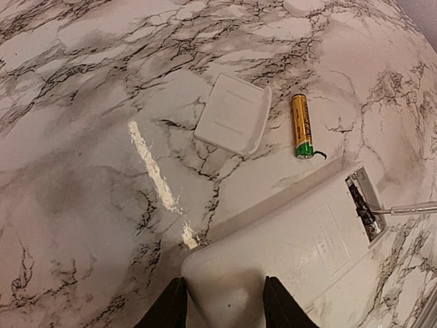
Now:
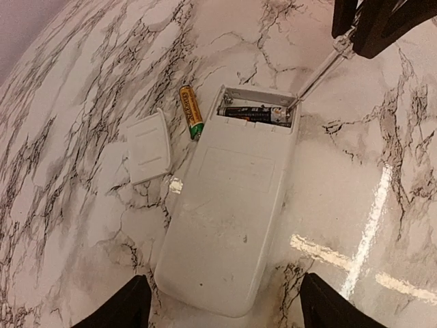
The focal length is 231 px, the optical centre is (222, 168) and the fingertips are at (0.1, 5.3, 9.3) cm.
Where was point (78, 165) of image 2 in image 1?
[134, 60]
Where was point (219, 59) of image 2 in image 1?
[331, 92]
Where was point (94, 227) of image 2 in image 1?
[111, 146]
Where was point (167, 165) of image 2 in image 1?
[245, 148]
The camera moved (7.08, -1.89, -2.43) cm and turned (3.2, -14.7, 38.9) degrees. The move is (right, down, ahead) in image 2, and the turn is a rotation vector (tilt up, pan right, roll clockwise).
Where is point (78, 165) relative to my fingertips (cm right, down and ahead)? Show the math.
Match in image 1: (134, 60)
Lens distortion: too large to triangulate
Estimated depth ≈ 17.0 cm
Right of the camera ≈ -12.3 cm
Down from the camera ≈ -0.3 cm
From the fingertips = (right, down, depth) - fingertips = (-12.3, -0.3, 17.0) - (0.1, 5.3, 9.3) = (-12.4, -5.6, 7.7) cm
Would closing now pinch that exact spot? no
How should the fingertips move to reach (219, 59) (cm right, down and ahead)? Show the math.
Match in image 1: (331, 92)
Lens distortion: large, but it has little effect on this depth
Corrected for the turn = (331, 92) rotated by (-3.2, 14.7, -38.9) degrees = (325, 20)
Parallax in x = 325 - 219 = 106 px
Pixels from centre = 325 - 222 = 103 px
Depth = (focal length × move right - pixels from centre × move ahead) / parallax = (231 × 7.08 - 103 × (-2.43)) / 106 = (1635.48 - (-250.29)) / 106 = 1885.77 / 106 = 17.8 cm
Right of the camera ≈ -0.3 cm
Down from the camera ≈ -9.1 cm
From the fingertips = (right, down, depth) - fingertips = (-0.3, -9.1, 17.8) - (0.1, 5.3, 9.3) = (-0.4, -14.4, 8.5) cm
Would closing now pinch that exact spot? no
